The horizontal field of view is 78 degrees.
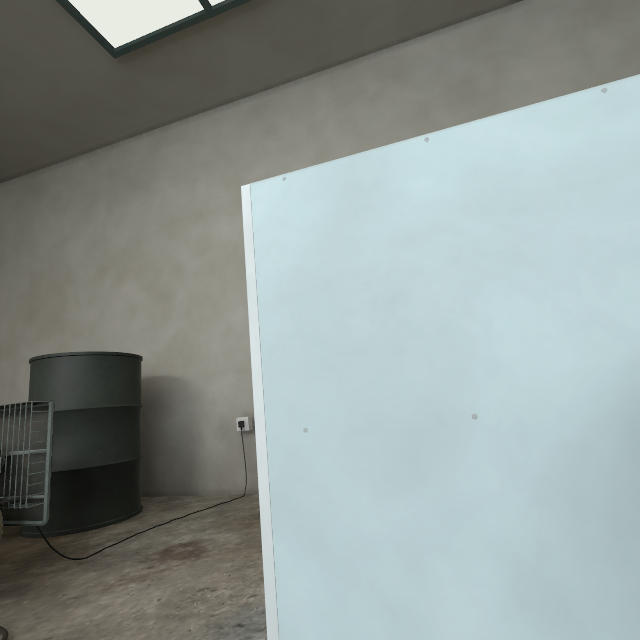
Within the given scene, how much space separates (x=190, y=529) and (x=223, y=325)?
4.249 ft

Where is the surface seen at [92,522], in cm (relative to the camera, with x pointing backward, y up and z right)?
(-194.2, -99.2, -111.4)

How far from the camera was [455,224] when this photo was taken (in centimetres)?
55.1

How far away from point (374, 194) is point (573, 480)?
1.480 feet

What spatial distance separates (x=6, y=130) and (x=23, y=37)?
0.994 m

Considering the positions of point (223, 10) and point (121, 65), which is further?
point (121, 65)

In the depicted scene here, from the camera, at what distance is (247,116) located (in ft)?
9.690

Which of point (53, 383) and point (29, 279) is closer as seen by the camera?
point (53, 383)

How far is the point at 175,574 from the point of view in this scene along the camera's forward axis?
1.276 m

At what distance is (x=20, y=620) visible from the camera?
1.063m

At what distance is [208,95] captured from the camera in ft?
9.637

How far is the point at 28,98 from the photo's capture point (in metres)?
2.810

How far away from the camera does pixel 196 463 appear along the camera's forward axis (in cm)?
258.6

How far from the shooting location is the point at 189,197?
2990 millimetres

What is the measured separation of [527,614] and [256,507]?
1834 millimetres

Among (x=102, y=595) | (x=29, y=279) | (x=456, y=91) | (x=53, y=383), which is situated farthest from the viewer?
(x=29, y=279)

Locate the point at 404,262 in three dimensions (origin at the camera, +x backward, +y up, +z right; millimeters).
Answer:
(-564, 82, 120)

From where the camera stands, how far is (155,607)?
1062 millimetres

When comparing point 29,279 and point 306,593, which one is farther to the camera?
point 29,279

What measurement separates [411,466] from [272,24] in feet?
9.248

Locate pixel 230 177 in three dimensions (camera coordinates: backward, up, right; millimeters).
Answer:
(-2904, 1044, -655)

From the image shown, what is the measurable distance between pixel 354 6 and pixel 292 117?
74.4 centimetres

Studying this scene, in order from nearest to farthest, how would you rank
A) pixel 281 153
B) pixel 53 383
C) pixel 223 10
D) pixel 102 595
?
pixel 102 595 < pixel 53 383 < pixel 223 10 < pixel 281 153
